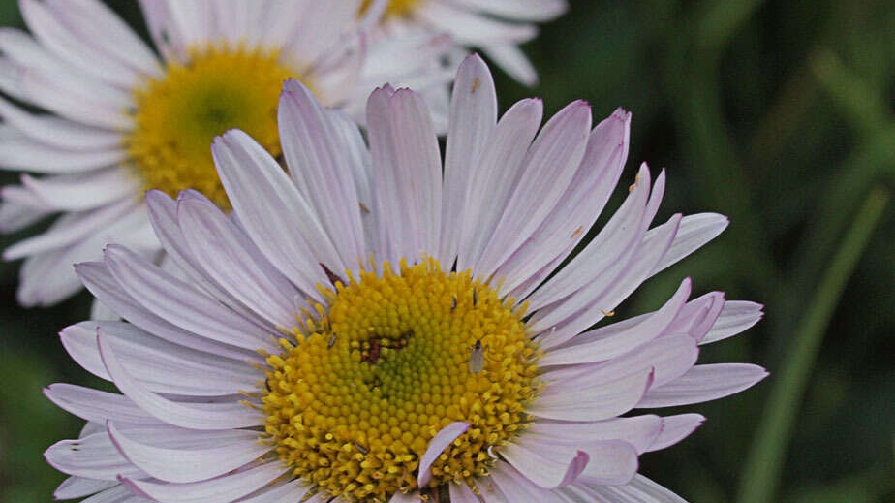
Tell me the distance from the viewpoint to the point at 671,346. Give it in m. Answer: 0.103 m.
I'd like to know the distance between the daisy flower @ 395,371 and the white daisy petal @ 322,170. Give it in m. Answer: 0.013 m.
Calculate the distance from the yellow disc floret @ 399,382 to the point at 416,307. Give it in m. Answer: 0.005 m.
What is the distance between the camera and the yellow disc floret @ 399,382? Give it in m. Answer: 0.117 m.
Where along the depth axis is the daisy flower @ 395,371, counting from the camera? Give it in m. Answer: 0.117 m.
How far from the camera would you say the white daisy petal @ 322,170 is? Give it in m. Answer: 0.118 m.
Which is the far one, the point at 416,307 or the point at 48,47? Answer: The point at 48,47.
